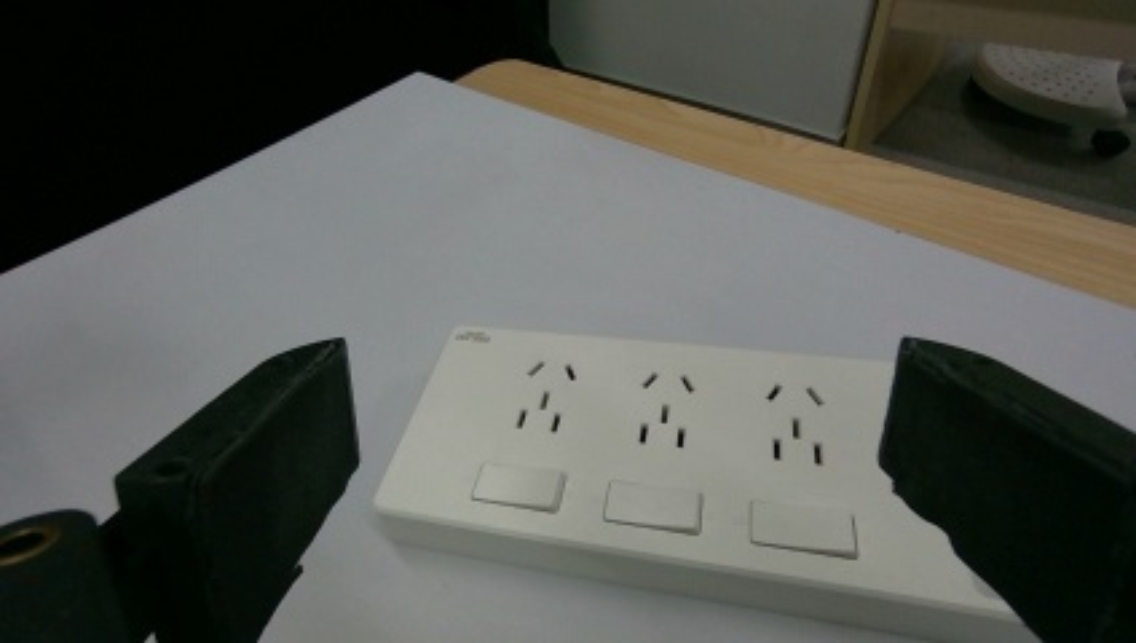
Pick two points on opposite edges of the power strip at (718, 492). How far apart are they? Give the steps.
True size ≈ 8.7 cm
Edge pixels: (700, 597), (744, 352)
Size in pixels = sqrt((744 - 700)^2 + (597 - 352)^2) = 249 px
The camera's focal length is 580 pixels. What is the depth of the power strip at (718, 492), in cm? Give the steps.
Depth = focal length * true size / size in pixels = 580 * 8.7 / 249 = 20.3 cm
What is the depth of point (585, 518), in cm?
18.1
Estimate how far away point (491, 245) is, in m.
0.325
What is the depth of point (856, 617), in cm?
16.9
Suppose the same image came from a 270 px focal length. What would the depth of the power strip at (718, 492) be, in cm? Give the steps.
Depth = focal length * true size / size in pixels = 270 * 8.7 / 249 = 9.4 cm
